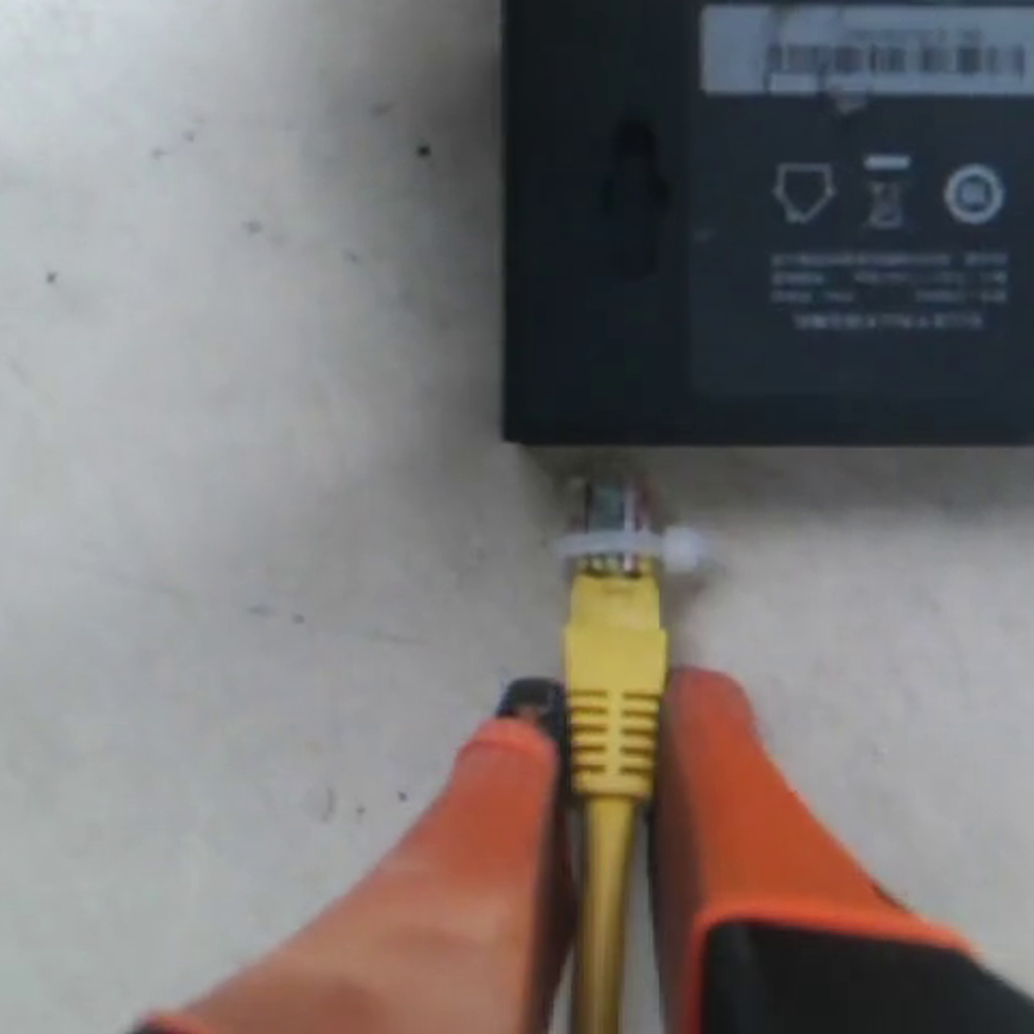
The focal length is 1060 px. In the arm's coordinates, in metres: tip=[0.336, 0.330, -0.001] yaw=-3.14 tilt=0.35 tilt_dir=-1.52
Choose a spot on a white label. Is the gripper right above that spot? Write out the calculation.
White label: at (761, 52)
Going straight down, the gripper lands at: (616, 753)
Error right in the image ~ 0.013 m
Error up in the image ~ 0.076 m
Image right, in the arm's axes = (cos(yaw), sin(yaw)) = (cos(-3.14), sin(-3.14)) = (-1.000, -0.002)
Image up, in the arm's axes = (-sin(yaw), cos(yaw)) = (0.002, -1.000)
Move = error right * image right + error up * image up = 0.013 * (-1.000, -0.002) + 0.076 * (0.002, -1.000) = (-0.013, -0.076) m
Goal = tip + move = (0.336, 0.330) + (-0.013, -0.076) = (0.323, 0.254) m
Length of the move = sqrt((-0.013)**2 + (-0.076)**2) = 0.077 m
Lined up (within 0.02 m)? 0.077 >= 0.02, so no
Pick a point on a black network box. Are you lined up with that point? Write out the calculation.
Black network box: at (823, 225)
Going straight down, the gripper lands at: (616, 753)
Error right in the image ~ 0.020 m
Error up in the image ~ 0.058 m
Image right, in the arm's axes = (cos(yaw), sin(yaw)) = (cos(-3.14), sin(-3.14)) = (-1.000, -0.002)
Image up, in the arm's axes = (-sin(yaw), cos(yaw)) = (0.002, -1.000)
Move = error right * image right + error up * image up = 0.020 * (-1.000, -0.002) + 0.058 * (0.002, -1.000) = (-0.020, -0.058) m
Goal = tip + move = (0.336, 0.330) + (-0.020, -0.058) = (0.316, 0.272) m
Length of the move = sqrt((-0.020)**2 + (-0.058)**2) = 0.061 m
Lined up (within 0.02 m)? 0.061 >= 0.02, so no
